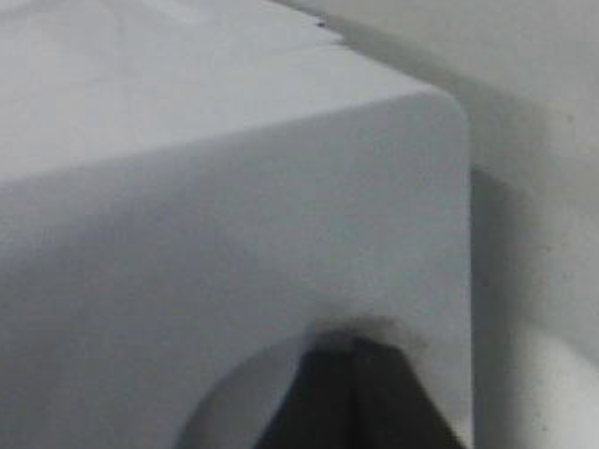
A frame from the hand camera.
Q1. What depth does the camera see the point at (294, 188) at?
a) 5.7cm
b) 46.6cm
c) 23.1cm
d) 11.4cm
A1. d

Q2. Say whether the point at (480, 247) is located less than 30cm from the camera that shot this.
a) No
b) Yes
A2. b

Q3. What's the difference between how far the point at (255, 278) is and how far the point at (368, 440) is from the camera?
a) 2.2cm
b) 1.0cm
A3. a

Q4. In the actual world, the point at (368, 440) is how far from the point at (228, 143)?
a) 3.9cm
b) 1.8cm
c) 0.8cm
d) 8.6cm
A4. a

Q5. in the picture how much farther away the point at (455, 2) is than the point at (228, 143)
a) 3.7cm
b) 2.4cm
A5. a

Q6. Where along the depth axis is the point at (67, 269), counting from the camera?
a) 21.5cm
b) 5.0cm
c) 2.4cm
d) 10.4cm
A6. d

Q7. How far is the point at (455, 2) to the point at (255, 278)?
a) 6.2cm
b) 1.7cm
c) 4.0cm
d) 2.6cm
A7. a

Q8. Distance between the point at (480, 247) and the point at (294, 188) please
a) 5.4cm
b) 3.7cm
A8. a

